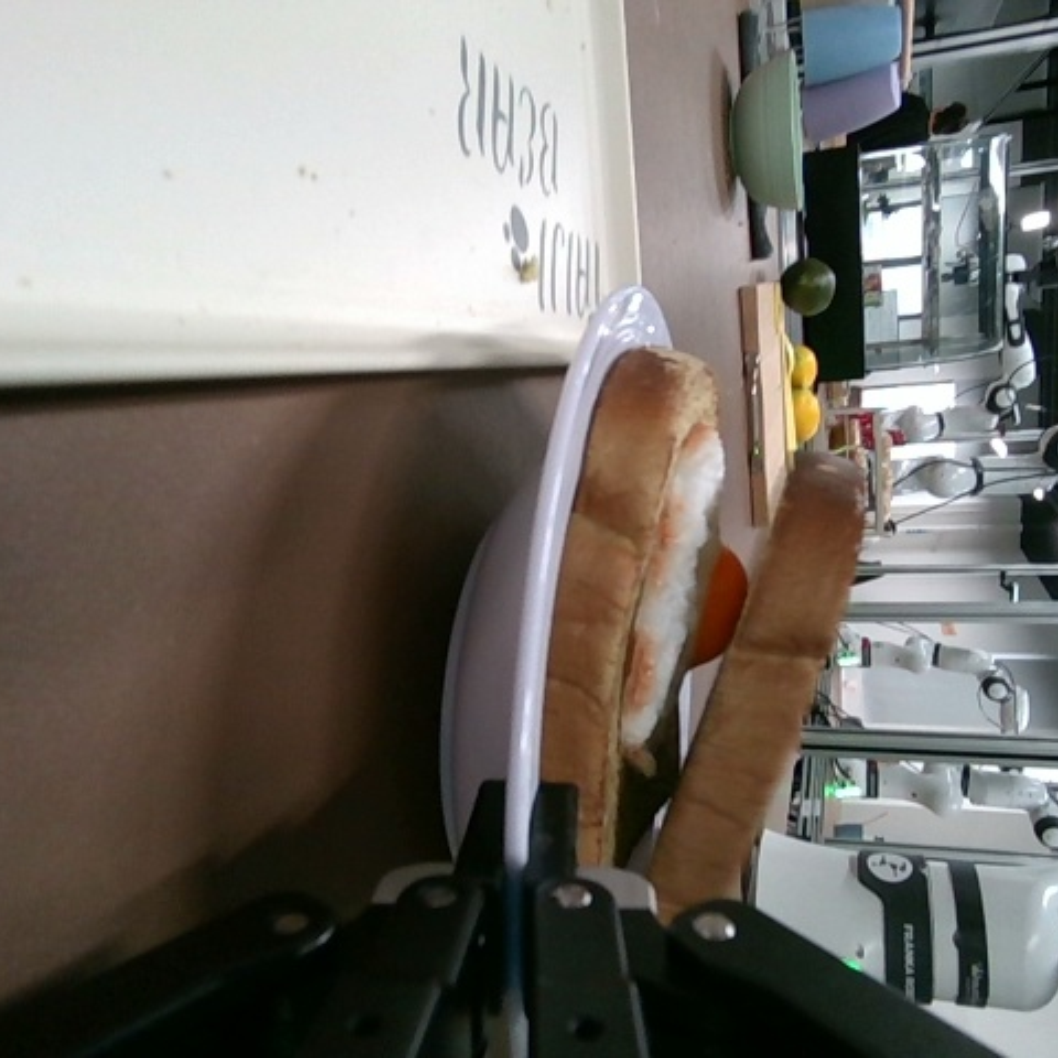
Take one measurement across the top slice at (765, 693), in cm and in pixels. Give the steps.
Real size ≈ 2.1 cm
Endpoints: (717, 676), (808, 708)
Size in the image = √((808 - 717)² + (708 - 676)²) = 96 px
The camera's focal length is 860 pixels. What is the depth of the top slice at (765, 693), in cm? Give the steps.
Distance = focal length · real size / size in the image = 860 · 2.1 / 96 = 18.8 cm
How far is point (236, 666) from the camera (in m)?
0.13
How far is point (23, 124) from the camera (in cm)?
9.9
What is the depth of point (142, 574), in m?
0.12
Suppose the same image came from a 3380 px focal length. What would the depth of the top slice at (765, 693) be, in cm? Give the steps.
Distance = focal length · real size / size in the image = 3380 · 2.1 / 96 = 73.9 cm
